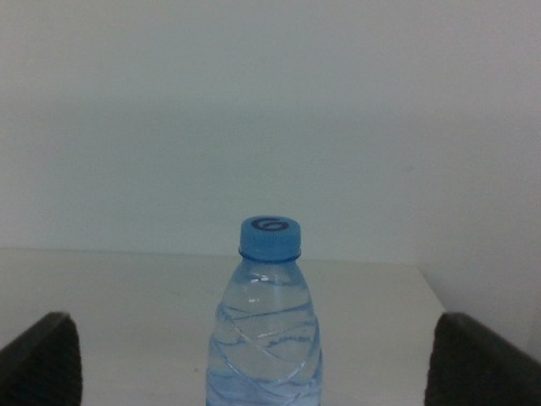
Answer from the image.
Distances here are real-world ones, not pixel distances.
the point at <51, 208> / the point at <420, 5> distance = 17 inches
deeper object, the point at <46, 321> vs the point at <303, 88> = the point at <303, 88>
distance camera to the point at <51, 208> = 25 inches
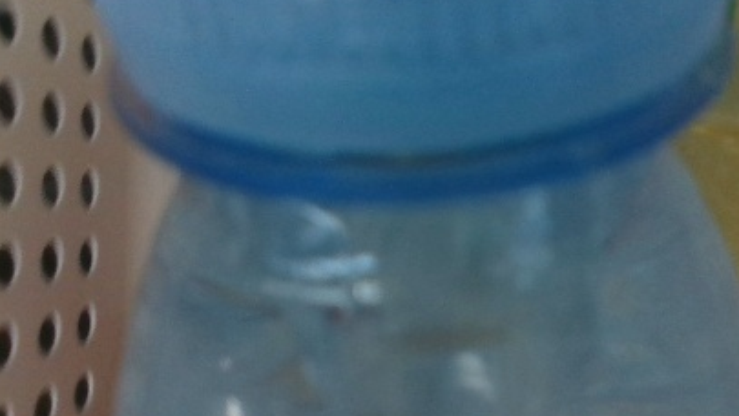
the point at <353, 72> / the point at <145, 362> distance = 5 inches
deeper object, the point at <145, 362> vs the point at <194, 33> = the point at <194, 33>
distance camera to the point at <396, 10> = 12 inches
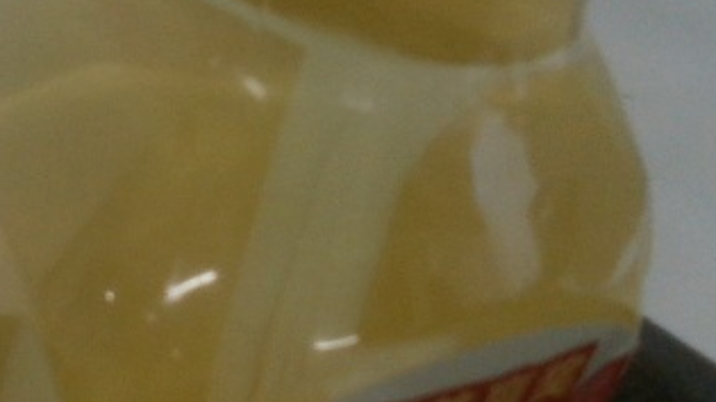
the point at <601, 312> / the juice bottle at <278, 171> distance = 4 inches
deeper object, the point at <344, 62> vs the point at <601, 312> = the point at <344, 62>
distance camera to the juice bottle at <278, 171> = 12 inches
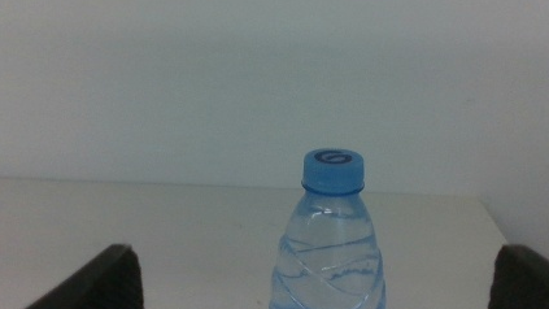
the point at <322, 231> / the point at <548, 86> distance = 16 inches
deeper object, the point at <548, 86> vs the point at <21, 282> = the point at <548, 86>
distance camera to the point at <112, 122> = 25 inches
